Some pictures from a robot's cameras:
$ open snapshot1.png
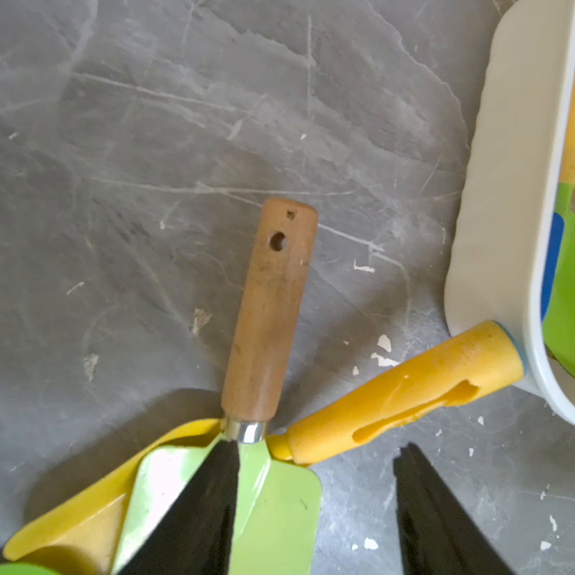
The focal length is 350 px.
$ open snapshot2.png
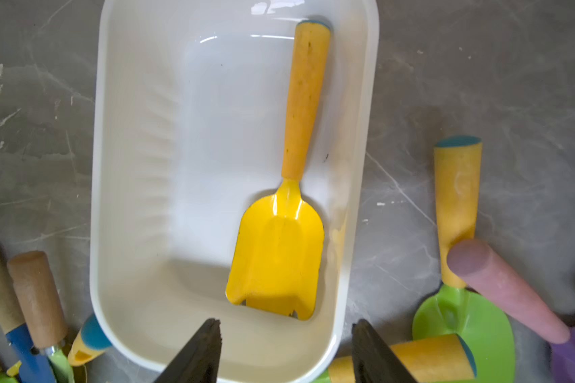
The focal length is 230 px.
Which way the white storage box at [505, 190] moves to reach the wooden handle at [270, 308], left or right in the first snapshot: left.
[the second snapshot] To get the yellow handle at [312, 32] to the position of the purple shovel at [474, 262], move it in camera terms 9.8cm to the right, 13.9cm down and 1.1cm back.
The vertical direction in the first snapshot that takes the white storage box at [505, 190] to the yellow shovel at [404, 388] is down.
